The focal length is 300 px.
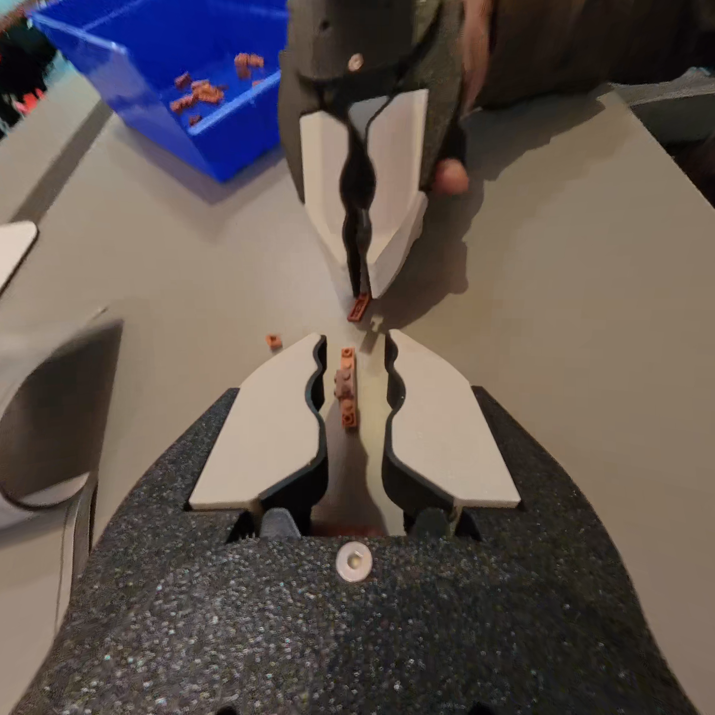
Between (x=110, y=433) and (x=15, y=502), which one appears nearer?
(x=15, y=502)

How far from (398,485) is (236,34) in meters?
0.597

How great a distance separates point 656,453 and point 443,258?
15.2cm

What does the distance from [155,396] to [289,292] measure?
0.111 meters

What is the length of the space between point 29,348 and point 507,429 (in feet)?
0.872

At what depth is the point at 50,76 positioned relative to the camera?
9.705 ft

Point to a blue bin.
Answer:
[127, 77]

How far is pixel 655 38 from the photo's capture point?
0.725ft

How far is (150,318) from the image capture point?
0.228 meters

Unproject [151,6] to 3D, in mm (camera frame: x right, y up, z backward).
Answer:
(-251, 428, -366)

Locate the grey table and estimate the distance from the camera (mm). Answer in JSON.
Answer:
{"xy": [193, 270], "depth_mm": 244}

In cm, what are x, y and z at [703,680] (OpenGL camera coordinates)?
(11.8, -11.1, -10.2)

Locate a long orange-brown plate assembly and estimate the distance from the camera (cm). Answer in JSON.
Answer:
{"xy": [348, 387], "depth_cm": 16.4}

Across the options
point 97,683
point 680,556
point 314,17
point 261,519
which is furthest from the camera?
point 314,17

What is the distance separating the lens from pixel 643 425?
0.461 feet

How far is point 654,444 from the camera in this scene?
0.136m

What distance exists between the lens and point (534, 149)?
0.791ft

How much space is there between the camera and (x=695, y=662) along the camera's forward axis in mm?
105

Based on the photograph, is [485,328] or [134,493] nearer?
[134,493]

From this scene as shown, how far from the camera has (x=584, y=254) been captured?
0.188 m
